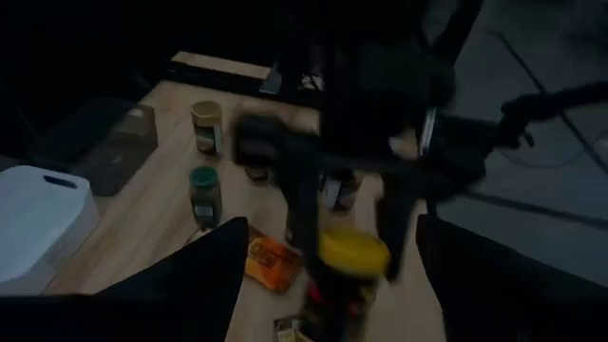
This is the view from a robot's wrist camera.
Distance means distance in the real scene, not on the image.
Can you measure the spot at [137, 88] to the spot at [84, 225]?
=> It comes to 44.7 cm.
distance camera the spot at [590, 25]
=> It's 447.3 cm away.
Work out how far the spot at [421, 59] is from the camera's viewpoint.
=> The depth is 18.8 cm.
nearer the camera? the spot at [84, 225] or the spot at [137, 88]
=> The spot at [84, 225] is closer.
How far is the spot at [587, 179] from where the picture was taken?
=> Roughly 195.3 cm.
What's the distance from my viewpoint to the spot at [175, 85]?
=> Roughly 85.5 cm.
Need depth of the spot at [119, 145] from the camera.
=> Approximately 65.3 cm.
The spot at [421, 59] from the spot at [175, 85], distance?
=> It comes to 81.6 cm.
